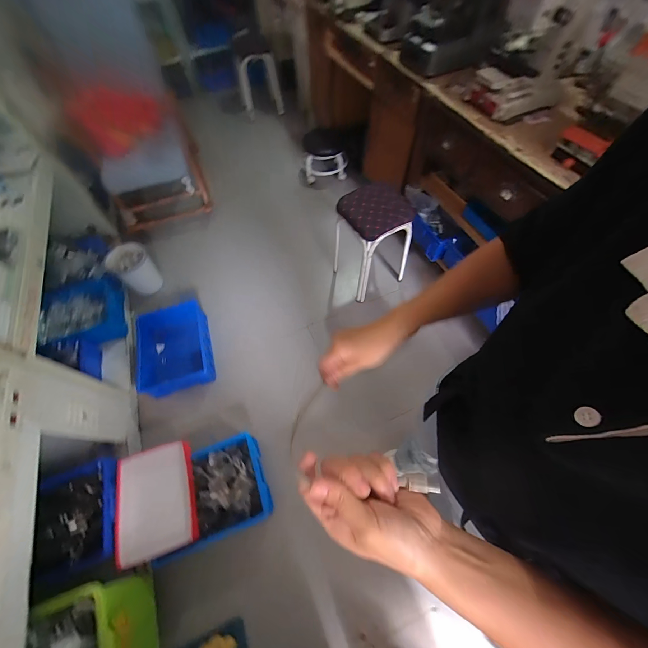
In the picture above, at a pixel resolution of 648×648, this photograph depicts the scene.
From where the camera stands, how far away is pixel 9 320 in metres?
0.869

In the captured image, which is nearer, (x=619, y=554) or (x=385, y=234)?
(x=619, y=554)

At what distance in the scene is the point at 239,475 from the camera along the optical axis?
3.679 feet

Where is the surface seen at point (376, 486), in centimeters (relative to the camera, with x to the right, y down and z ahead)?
(4.2, 13.2, 22.7)

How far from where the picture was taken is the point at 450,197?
4.501ft

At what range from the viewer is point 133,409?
4.097 ft

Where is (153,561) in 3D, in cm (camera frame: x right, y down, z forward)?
(-56.0, 77.9, 92.0)

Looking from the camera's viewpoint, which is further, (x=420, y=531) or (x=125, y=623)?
(x=125, y=623)

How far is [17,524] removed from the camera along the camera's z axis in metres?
0.707

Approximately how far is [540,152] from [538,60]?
0.292m

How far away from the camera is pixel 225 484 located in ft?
3.639

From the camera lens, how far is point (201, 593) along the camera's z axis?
0.950 metres

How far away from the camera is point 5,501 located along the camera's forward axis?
2.291 ft

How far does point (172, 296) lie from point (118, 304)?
0.268 metres

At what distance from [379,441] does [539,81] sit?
1473 mm

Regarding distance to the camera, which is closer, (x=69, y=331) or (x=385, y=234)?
(x=385, y=234)

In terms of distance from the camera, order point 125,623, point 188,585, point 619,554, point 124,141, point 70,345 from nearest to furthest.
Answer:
point 619,554, point 125,623, point 188,585, point 70,345, point 124,141

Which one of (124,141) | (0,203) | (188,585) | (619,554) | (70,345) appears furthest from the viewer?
(124,141)

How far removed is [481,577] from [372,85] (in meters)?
1.916

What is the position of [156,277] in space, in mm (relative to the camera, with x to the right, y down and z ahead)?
(-950, -263, 1588)

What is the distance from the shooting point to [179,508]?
3.296 ft

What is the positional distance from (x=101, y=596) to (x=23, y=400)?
57.9 centimetres

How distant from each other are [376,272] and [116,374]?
1442mm
